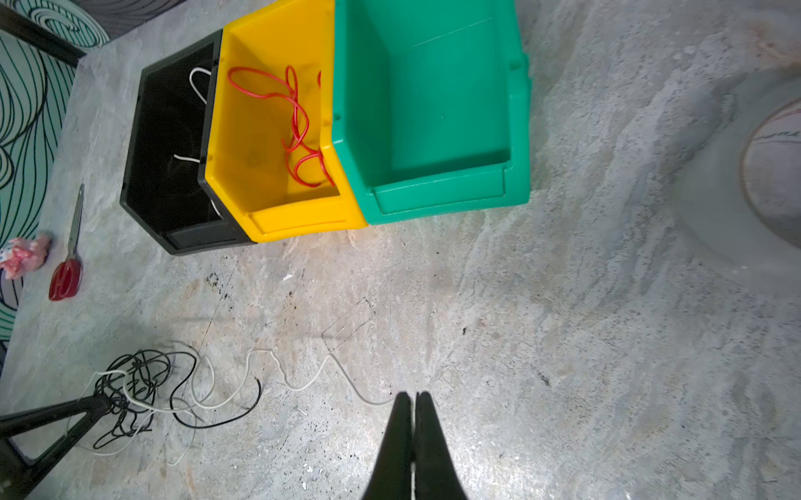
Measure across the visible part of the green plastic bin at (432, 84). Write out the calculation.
Actual size: about 12.1 cm
Opposite edges: (333, 112), (528, 112)
Size in the image = 528 - 333 = 195 px
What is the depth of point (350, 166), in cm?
19.1
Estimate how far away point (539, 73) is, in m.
0.226
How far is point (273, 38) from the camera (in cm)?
25.6
